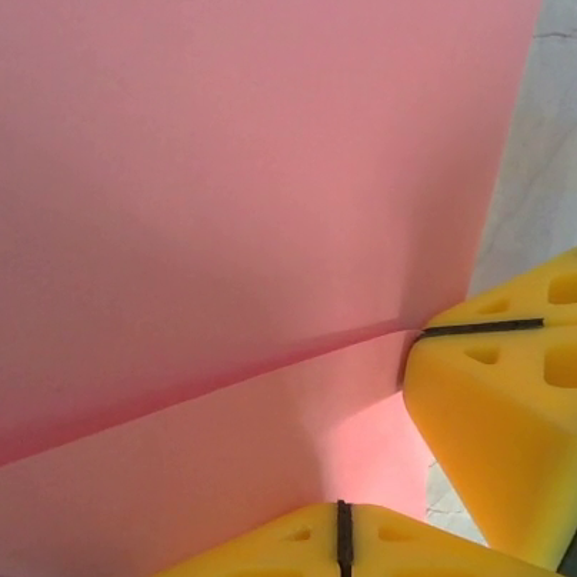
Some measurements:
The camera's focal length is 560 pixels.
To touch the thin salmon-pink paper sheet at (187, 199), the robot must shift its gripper one inch to the left, two inches up and zero inches back.
